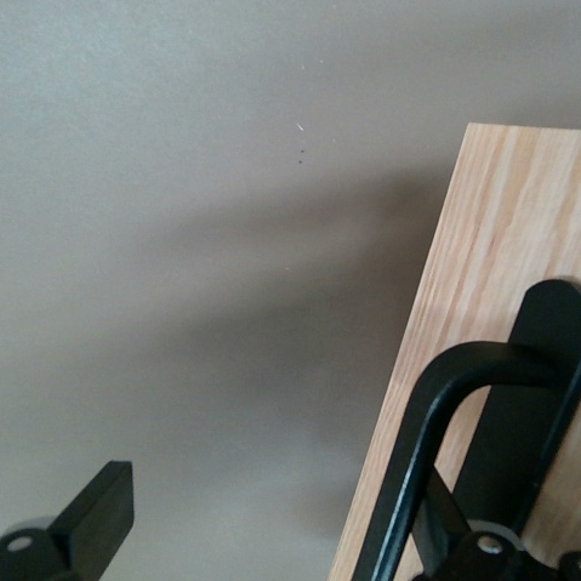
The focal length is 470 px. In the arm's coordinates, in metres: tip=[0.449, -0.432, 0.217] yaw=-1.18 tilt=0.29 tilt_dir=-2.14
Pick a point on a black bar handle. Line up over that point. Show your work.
Black bar handle: at (420, 449)
Where the gripper would land: (235, 256)
Offset right in the picture ~ 0.038 m
Offset up in the picture ~ 0.026 m (measured parallel to the ground, though from here the point appears below the landing spot)
Picture right, in the arm's axes = (cos(yaw), sin(yaw)) = (cos(-1.18), sin(-1.18)) = (0.381, -0.925)
Picture up, in the arm's axes = (-sin(yaw), cos(yaw)) = (0.925, 0.381)
Move = offset right * picture right + offset up * picture up = 0.038 * (0.381, -0.925) + 0.026 * (0.925, 0.381) = (0.039, -0.025) m
New position = tip + move = (0.449, -0.432) + (0.039, -0.025) = (0.488, -0.457) m
Length of the move = sqrt(0.039**2 + (-0.025)**2) = 0.046 m
Lined up before moving (within 0.02 m)? 0.046 >= 0.02, so no
